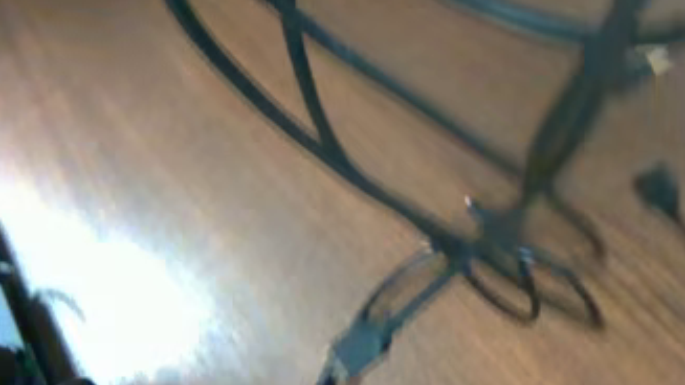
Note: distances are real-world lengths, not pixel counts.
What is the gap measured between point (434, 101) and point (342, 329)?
7.88 inches

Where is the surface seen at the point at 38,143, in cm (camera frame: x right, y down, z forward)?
(-29.0, -4.8, 70.9)

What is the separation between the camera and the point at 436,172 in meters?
0.51

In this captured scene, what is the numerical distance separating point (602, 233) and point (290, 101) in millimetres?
300

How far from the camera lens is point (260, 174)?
1.899 ft

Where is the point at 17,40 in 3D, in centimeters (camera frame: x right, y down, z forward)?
(-36.2, -17.3, 82.8)

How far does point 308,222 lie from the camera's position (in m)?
0.53

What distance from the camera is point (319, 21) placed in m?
0.66

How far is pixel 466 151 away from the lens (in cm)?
51.3

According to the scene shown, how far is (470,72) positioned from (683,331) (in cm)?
27.0

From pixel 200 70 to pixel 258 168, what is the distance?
15.3 centimetres

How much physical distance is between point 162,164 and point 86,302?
0.433 feet

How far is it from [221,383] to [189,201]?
0.17 m

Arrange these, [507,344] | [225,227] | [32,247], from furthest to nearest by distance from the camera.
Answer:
[32,247] > [225,227] > [507,344]

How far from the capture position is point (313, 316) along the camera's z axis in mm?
488

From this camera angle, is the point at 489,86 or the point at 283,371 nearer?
the point at 283,371

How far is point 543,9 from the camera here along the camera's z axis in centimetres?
56.2

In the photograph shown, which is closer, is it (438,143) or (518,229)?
(518,229)

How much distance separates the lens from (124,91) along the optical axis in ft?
2.32

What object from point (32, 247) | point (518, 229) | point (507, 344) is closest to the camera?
point (507, 344)

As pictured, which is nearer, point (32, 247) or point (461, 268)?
point (461, 268)

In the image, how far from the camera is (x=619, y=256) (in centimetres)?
42.3

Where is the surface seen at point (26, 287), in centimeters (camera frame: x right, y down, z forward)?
(-25.8, 7.9, 60.8)
